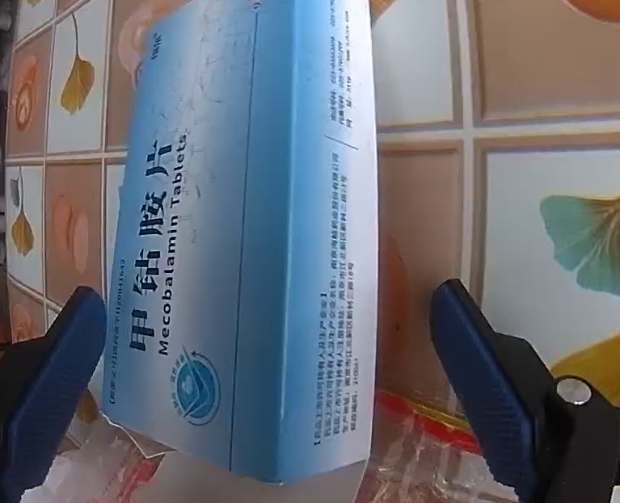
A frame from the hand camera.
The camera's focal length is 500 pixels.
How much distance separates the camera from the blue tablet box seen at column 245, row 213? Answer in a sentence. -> The range from the camera to the blue tablet box seen at column 245, row 213 is 10.4 cm.
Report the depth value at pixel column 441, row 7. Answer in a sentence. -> In camera coordinates, pixel column 441, row 7 has a depth of 11.1 cm.
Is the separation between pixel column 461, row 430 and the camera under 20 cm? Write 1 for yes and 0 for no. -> 1
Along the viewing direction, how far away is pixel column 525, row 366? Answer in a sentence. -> Pixel column 525, row 366 sits 8.6 cm from the camera.
